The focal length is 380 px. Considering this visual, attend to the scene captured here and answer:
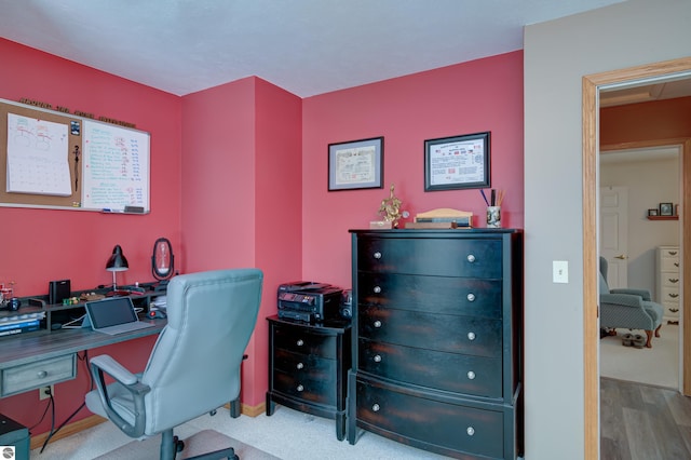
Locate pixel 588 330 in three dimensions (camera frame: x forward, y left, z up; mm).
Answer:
(2002, -1296, -537)

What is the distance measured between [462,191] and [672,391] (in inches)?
105

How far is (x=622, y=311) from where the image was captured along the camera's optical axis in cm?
425

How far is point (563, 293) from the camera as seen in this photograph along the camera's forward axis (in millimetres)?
2076

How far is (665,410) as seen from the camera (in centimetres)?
292

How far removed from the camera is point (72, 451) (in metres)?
2.33

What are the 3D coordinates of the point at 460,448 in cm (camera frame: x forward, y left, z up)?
(209, -64, -121)

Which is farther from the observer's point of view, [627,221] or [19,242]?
[627,221]

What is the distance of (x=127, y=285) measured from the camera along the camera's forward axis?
2922mm

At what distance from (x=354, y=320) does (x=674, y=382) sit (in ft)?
10.4

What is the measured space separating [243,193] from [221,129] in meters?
0.60

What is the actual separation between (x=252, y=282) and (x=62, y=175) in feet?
5.58

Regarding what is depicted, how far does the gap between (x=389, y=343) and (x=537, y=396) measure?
871 millimetres

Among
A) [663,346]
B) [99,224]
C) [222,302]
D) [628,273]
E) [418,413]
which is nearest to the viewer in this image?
[222,302]

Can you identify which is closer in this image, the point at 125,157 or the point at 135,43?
the point at 135,43

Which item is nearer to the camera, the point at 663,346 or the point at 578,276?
the point at 578,276

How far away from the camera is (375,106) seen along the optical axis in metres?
3.03

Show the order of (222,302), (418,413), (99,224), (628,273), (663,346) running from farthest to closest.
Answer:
1. (628,273)
2. (663,346)
3. (99,224)
4. (418,413)
5. (222,302)

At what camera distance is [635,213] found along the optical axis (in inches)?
233

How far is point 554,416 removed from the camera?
82.0 inches

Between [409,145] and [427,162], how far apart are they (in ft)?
0.68

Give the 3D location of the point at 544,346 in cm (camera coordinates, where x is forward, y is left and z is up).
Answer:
(212, -112, -65)

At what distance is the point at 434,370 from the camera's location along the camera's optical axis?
217 centimetres
